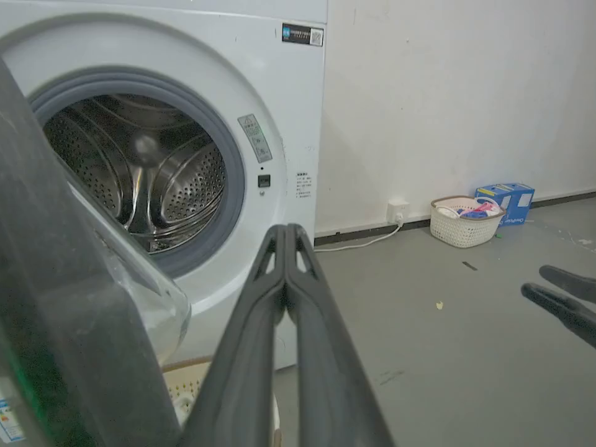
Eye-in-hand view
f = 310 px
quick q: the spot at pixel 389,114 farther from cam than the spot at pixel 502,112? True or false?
False.
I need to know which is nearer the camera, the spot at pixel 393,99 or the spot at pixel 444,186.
The spot at pixel 393,99.
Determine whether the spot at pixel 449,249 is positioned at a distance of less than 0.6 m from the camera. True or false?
False.
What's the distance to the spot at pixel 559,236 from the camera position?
Approximately 1.44 m.
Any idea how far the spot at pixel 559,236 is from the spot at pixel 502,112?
Approximately 0.66 m.
